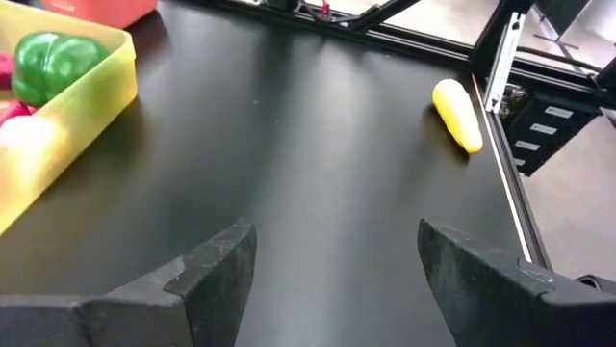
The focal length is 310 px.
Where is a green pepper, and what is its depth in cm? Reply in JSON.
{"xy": [48, 64], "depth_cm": 27.1}
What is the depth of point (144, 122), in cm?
34.0
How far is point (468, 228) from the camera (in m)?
0.322
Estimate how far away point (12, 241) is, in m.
0.238
